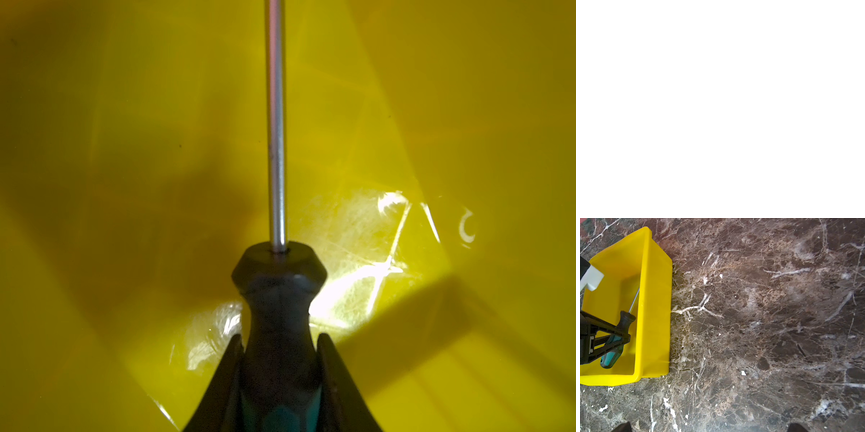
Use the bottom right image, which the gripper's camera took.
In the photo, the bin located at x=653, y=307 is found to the left of the gripper.
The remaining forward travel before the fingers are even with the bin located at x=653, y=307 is 18.7 centimeters.
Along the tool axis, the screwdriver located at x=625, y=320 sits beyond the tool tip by 21.0 centimeters.
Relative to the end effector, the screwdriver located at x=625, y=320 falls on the left.
